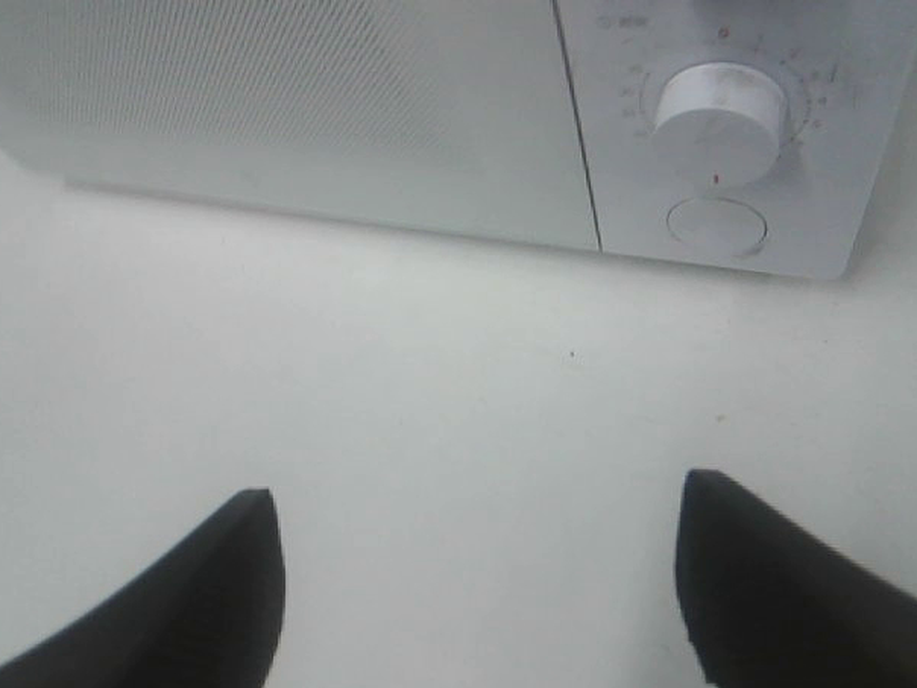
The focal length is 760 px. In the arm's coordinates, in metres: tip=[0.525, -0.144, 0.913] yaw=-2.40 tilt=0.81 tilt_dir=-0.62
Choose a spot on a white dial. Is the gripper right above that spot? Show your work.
White dial: pixel (721, 113)
Where the gripper would land: (552, 617)
Gap right in the picture ≈ 0.064 m
Gap up in the picture ≈ 0.125 m
Picture right, in the arm's axes = (cos(yaw), sin(yaw)) = (cos(-2.40), sin(-2.40)) = (-0.737, -0.675)
Picture up, in the arm's axes = (-sin(yaw), cos(yaw)) = (0.675, -0.737)
Move = gap right × picture right + gap up × picture up = 0.064 × (-0.737, -0.675) + 0.125 × (0.675, -0.737) = (0.037, -0.135) m
Goal = tip + move = (0.525, -0.144) + (0.037, -0.135) = (0.562, -0.279) m
Length of the move = √(0.037² + (-0.135)²) = 0.140 m
Lined up (within 0.02 m)? 0.140 ≥ 0.02, so no
